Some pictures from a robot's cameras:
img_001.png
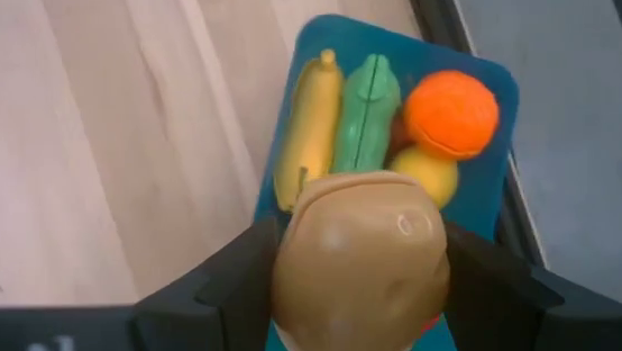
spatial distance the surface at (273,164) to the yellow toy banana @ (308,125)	2.9 centimeters
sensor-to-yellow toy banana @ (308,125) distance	20.1 centimeters
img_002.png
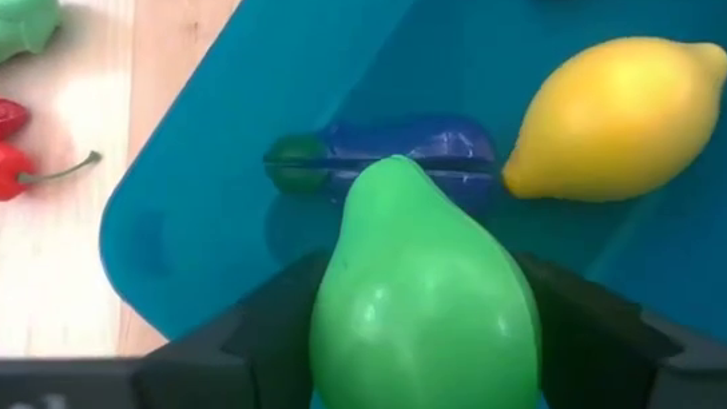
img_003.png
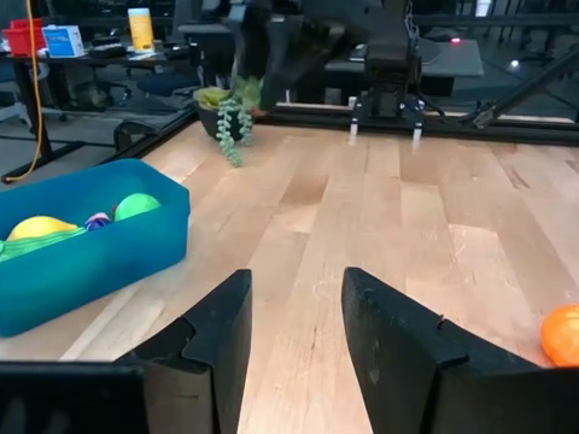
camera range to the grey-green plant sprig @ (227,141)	59.6 centimeters
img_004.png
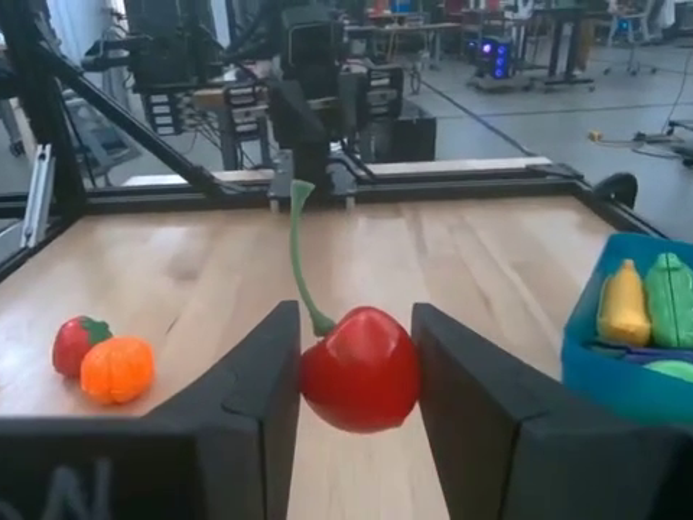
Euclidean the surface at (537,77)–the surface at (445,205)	524.5 centimeters
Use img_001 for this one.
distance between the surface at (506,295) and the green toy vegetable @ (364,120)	14.7 centimeters
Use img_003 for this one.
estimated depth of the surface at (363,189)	50.0 centimeters
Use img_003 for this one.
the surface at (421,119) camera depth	67.7 centimeters
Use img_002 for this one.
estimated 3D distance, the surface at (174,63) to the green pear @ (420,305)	16.5 centimeters
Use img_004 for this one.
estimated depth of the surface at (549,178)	70.1 centimeters
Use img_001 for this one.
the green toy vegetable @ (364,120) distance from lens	20.2 centimeters
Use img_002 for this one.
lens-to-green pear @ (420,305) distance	7.2 centimeters
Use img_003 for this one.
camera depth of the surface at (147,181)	39.4 centimeters
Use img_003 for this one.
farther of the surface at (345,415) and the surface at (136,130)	the surface at (136,130)
